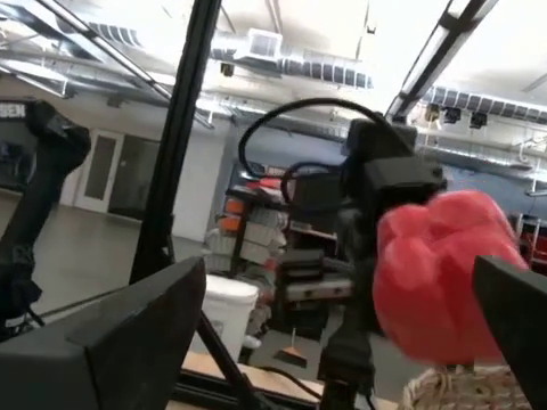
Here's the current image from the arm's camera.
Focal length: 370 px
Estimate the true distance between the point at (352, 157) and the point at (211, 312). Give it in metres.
2.11

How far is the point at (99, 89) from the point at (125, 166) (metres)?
1.14

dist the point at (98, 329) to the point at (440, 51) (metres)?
2.51

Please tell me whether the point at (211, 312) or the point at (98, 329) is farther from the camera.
point at (211, 312)

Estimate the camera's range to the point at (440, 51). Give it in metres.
2.15

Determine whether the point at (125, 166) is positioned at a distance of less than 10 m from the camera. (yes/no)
yes

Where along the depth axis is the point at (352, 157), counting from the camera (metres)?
0.32

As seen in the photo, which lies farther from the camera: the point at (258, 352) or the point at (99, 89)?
point at (99, 89)

